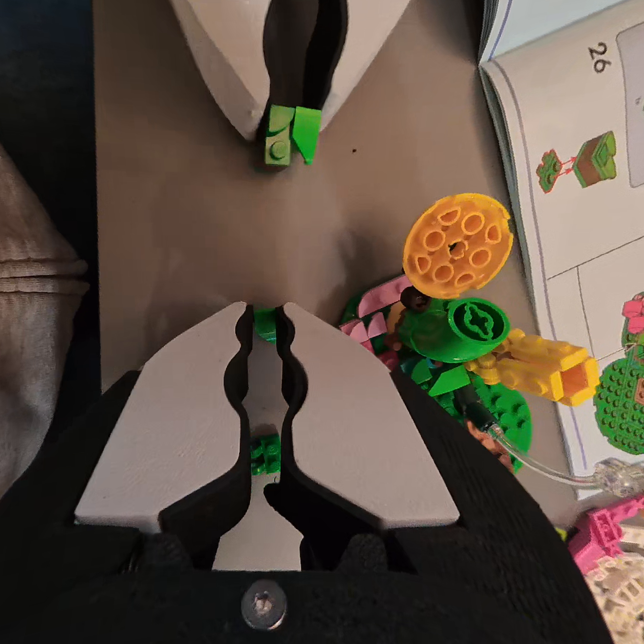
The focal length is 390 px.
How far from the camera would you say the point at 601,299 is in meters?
0.185

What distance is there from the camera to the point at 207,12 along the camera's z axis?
90mm

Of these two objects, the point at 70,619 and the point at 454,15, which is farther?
the point at 454,15

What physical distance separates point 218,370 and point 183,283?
6.1 cm

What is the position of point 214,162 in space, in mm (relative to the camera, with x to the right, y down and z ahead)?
(-40, -55, 134)

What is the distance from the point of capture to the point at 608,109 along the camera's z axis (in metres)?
0.163

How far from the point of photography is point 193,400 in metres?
0.083

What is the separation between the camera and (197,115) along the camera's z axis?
0.427 ft

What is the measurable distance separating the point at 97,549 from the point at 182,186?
0.115 metres

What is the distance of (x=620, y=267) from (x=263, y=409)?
0.519 feet

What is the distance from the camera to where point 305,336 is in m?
0.109

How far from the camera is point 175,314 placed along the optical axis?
0.141 m

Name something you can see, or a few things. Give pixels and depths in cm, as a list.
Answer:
- assembly (290,136): 12.4 cm

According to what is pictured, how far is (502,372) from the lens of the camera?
12.2 centimetres

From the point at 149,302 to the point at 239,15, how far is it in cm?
9.1

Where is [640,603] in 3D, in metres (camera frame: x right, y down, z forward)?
(0.153, 0.141, 0.218)
